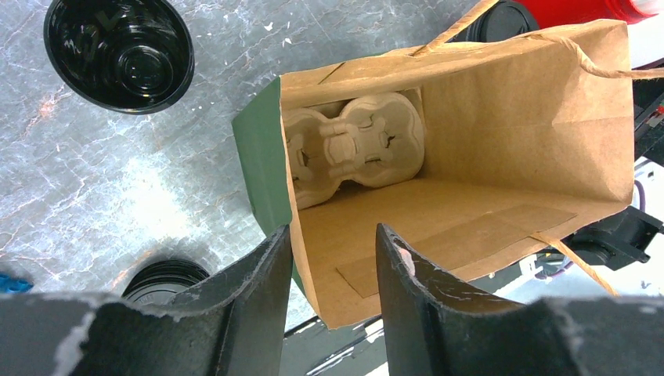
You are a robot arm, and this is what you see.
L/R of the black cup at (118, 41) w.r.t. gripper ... Left
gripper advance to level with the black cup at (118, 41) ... 21 cm
